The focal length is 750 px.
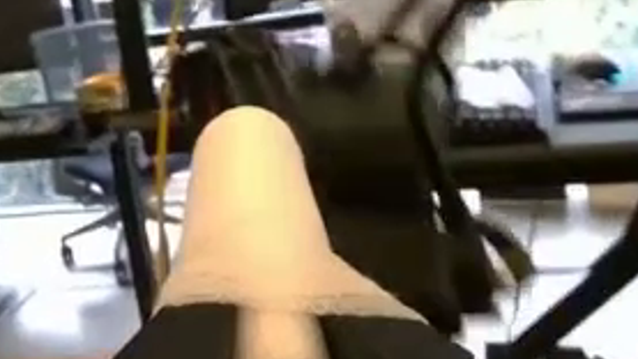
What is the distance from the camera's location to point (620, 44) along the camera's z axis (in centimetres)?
324.0

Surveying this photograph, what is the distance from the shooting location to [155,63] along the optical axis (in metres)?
1.14

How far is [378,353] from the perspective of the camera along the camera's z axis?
0.08 meters

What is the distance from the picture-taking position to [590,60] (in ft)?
4.30

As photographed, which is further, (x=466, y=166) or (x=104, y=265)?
(x=104, y=265)

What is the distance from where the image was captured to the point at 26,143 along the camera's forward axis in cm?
197.4

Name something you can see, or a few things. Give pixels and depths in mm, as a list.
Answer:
- roll (249, 284): 95 mm

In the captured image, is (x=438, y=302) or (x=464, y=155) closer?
(x=438, y=302)

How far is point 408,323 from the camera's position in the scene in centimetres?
8.6

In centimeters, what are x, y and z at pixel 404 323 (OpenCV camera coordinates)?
(0.9, 1.6, 8.6)

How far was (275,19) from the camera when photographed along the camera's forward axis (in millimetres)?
1060

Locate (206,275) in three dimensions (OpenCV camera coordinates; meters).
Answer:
(-0.015, 0.012, 0.096)

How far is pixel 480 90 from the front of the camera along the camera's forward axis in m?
1.12

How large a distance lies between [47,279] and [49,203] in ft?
1.92

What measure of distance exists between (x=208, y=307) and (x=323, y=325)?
14 mm

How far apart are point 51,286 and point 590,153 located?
250.1cm

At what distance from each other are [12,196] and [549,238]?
243.1 cm
